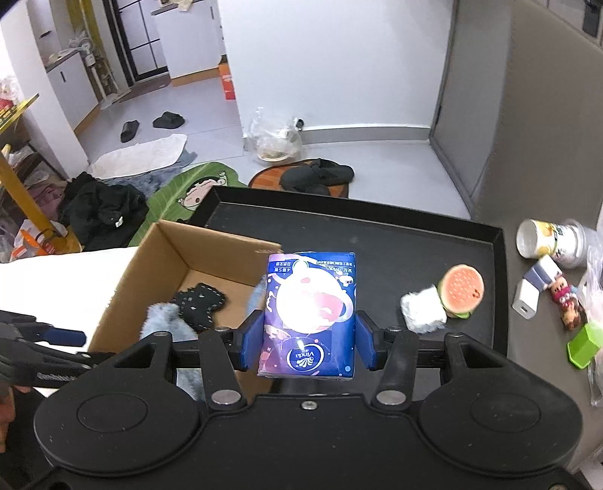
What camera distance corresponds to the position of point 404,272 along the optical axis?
1.045 ft

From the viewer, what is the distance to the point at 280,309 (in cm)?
13.2

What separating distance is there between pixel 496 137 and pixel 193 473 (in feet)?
1.42

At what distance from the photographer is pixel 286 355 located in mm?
123

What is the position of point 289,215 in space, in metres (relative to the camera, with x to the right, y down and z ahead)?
(-0.028, -0.046, 0.390)

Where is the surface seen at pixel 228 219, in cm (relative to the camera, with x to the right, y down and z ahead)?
(-12.0, -4.3, 40.3)

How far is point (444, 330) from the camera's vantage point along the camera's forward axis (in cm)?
27.4

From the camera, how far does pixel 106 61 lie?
1807mm

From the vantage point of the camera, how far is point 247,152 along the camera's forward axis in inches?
49.31

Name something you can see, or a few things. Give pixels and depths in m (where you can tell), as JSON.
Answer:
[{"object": "burger-shaped soft toy", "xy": [461, 290], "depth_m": 0.264}, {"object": "green block", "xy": [586, 345]}, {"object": "blue tissue pack", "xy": [311, 313], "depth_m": 0.129}, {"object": "white charger", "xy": [527, 300], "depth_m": 0.296}, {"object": "box", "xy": [158, 256], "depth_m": 0.288}, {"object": "cup", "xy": [550, 239], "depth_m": 0.319}]

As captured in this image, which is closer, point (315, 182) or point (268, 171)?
point (315, 182)

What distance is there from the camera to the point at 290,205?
38.9 cm

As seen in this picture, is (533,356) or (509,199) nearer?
(533,356)

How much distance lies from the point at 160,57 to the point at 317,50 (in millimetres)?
2250

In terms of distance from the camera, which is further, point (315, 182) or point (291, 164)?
point (291, 164)

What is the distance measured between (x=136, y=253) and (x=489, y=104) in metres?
1.09

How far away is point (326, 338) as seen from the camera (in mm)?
124

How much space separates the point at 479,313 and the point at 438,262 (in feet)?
0.27
